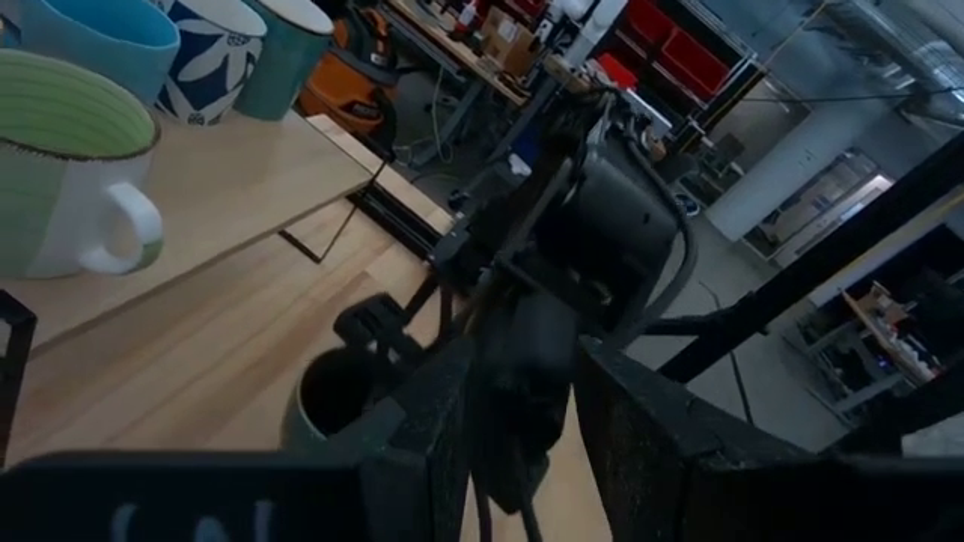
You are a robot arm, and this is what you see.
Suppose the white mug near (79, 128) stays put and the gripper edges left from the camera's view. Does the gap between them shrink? yes
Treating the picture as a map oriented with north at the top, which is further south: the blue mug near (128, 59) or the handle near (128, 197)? the handle
